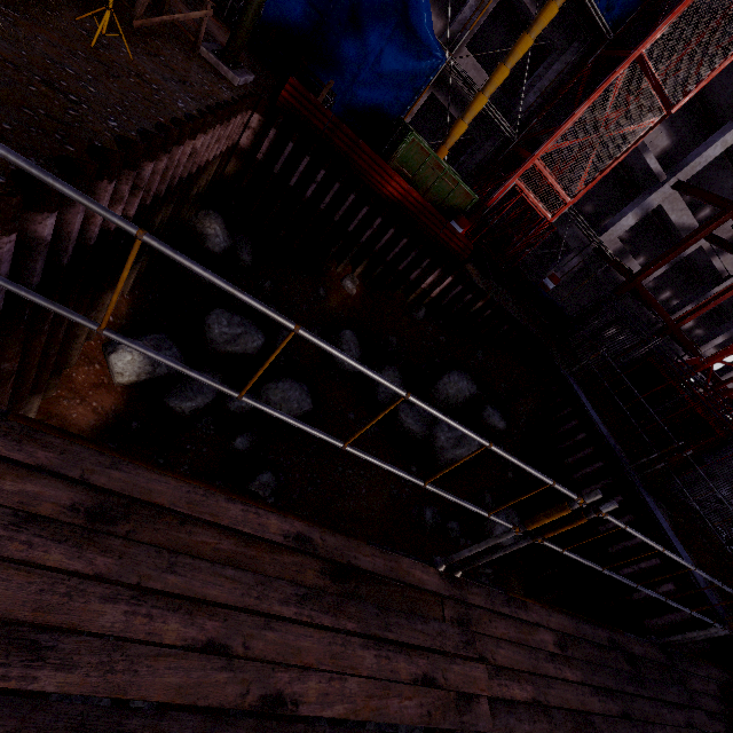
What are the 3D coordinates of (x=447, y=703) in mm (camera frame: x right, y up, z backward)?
(507, -2119, -2303)

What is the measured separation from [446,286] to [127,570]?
1180 centimetres

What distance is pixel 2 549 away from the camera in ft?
4.86

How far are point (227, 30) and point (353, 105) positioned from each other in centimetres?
466

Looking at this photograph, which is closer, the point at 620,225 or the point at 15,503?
the point at 15,503

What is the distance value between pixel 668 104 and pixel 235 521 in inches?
740

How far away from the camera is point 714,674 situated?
523 cm

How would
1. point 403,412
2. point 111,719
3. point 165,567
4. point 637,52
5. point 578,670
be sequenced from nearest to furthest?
1. point 111,719
2. point 165,567
3. point 578,670
4. point 403,412
5. point 637,52

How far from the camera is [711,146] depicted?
16438 millimetres

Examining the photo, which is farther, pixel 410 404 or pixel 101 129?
pixel 410 404

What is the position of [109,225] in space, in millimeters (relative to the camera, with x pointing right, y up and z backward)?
(-3245, 1785, -4625)

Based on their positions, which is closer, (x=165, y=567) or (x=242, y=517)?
(x=165, y=567)

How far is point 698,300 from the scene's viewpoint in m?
21.6

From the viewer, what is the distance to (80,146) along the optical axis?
137 inches

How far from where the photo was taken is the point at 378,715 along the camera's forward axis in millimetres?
2004

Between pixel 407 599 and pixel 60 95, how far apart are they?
5630 millimetres

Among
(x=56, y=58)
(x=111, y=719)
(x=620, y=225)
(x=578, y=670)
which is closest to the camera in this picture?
(x=111, y=719)

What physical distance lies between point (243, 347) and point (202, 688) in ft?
26.3

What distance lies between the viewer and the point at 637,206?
18.1 meters

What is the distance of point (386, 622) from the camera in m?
2.38

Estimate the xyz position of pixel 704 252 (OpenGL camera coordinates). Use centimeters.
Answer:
(1863, 627, -2017)

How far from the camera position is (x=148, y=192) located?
17.5ft

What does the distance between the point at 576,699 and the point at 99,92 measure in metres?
7.76
